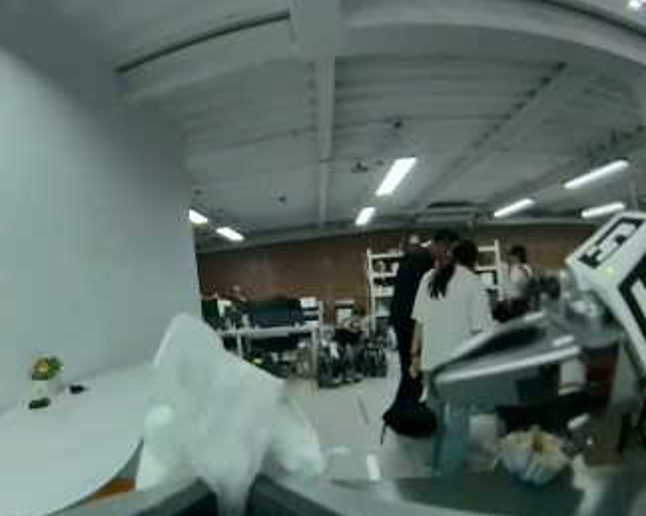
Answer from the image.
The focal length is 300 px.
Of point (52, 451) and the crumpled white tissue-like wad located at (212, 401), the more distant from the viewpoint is point (52, 451).
